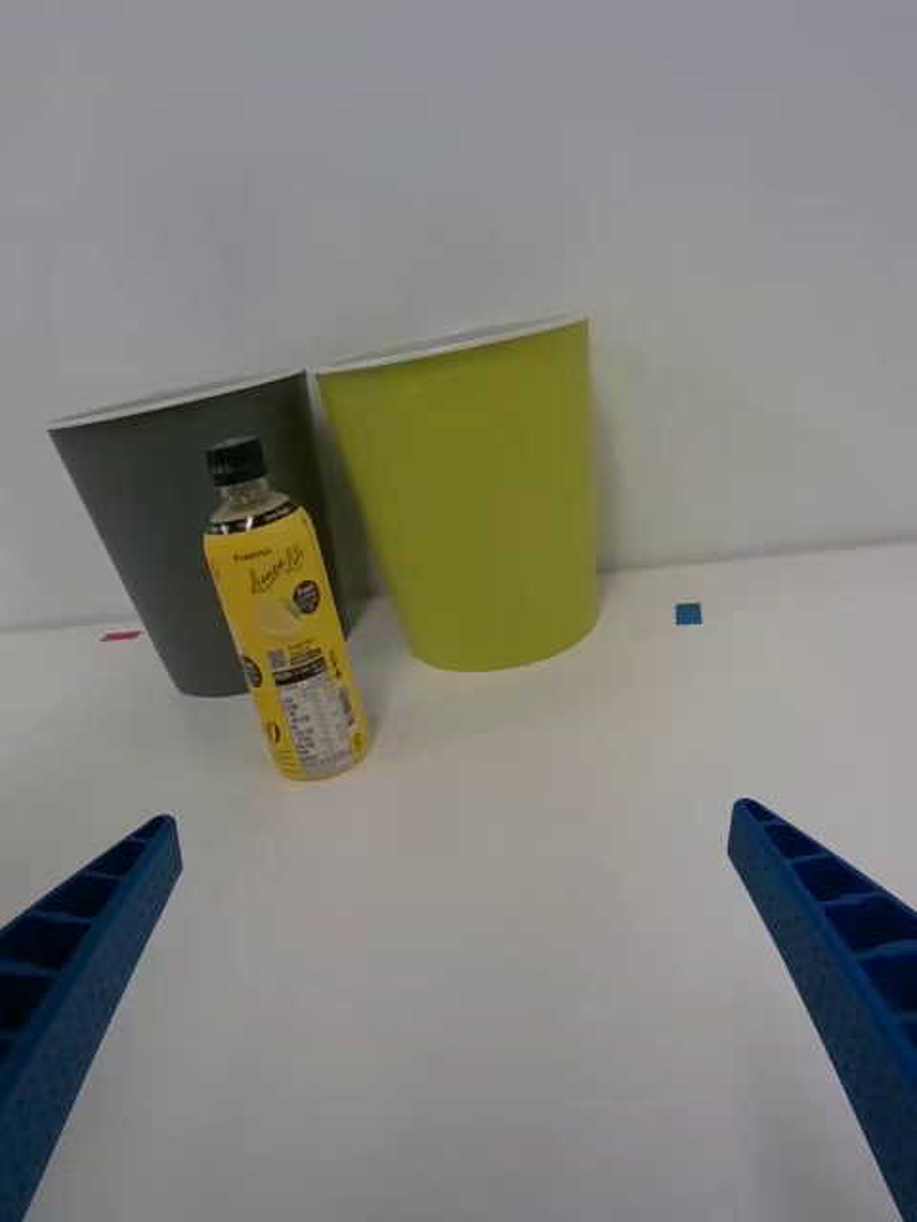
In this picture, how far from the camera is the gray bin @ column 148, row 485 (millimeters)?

Around 510 millimeters.

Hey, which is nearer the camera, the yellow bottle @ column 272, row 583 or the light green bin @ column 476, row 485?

The yellow bottle.

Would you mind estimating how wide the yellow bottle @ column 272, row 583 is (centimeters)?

Around 6 centimeters.

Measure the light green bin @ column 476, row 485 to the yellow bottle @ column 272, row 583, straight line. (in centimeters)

Around 15 centimeters.

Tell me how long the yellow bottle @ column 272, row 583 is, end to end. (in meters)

Around 0.21 meters.

